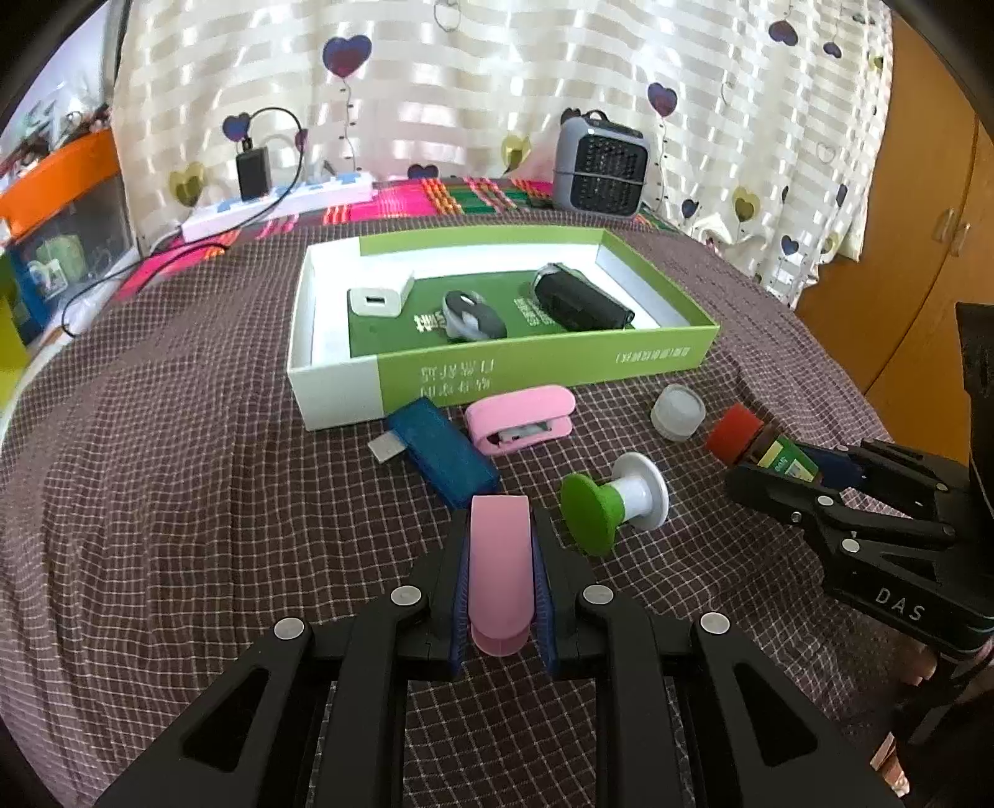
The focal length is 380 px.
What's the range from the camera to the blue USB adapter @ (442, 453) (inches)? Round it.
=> Approximately 6 in
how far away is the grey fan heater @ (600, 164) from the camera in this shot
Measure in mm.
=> Approximately 354 mm
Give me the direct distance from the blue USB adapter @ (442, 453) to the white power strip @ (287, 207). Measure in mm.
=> Approximately 410 mm
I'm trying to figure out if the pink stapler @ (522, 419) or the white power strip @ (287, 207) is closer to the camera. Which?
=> The pink stapler
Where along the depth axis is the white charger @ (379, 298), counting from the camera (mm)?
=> Approximately 218 mm
